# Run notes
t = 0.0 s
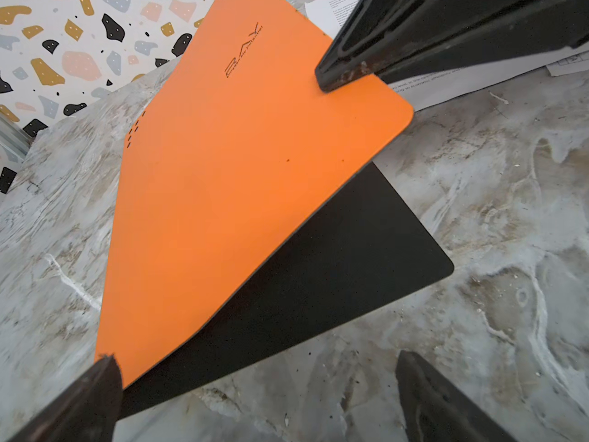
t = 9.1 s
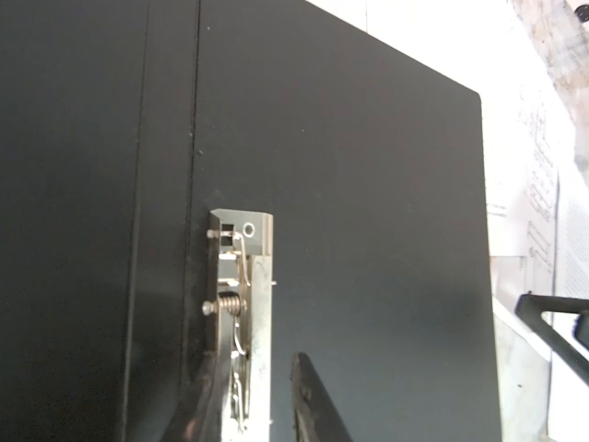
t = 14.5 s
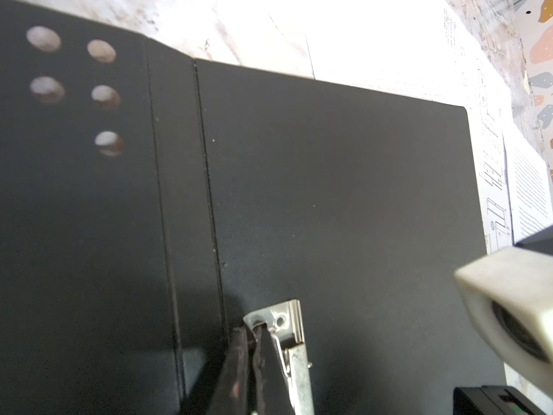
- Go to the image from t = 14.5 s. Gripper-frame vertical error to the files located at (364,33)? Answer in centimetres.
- 11.4 centimeters up
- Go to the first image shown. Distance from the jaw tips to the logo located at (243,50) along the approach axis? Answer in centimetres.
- 18.0 centimeters
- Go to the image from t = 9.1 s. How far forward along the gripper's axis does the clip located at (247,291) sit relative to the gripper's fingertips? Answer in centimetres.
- 2.6 centimeters
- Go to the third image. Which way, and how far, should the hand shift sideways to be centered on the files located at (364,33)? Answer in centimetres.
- 8.4 centimeters right
